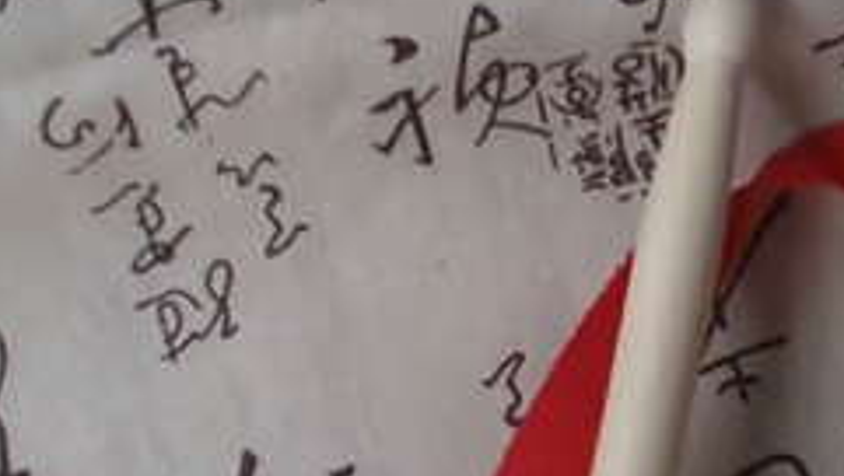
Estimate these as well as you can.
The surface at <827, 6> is 19 millimeters above the table.
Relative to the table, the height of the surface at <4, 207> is 17 millimeters.
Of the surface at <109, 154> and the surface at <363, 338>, the surface at <109, 154> is higher.
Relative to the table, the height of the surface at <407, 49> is 26 millimeters.
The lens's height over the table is 287 millimeters.
